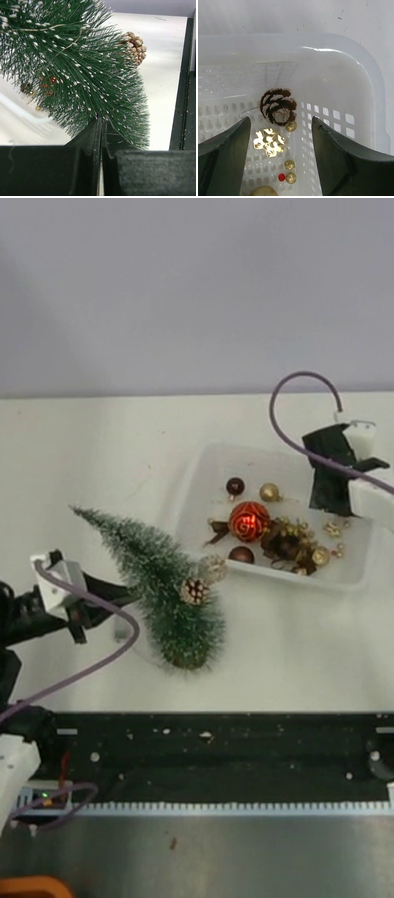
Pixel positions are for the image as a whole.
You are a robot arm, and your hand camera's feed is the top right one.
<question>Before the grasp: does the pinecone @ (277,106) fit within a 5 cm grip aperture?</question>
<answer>Yes.</answer>
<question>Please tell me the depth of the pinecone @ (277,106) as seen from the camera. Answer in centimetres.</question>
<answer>15.3 cm.</answer>
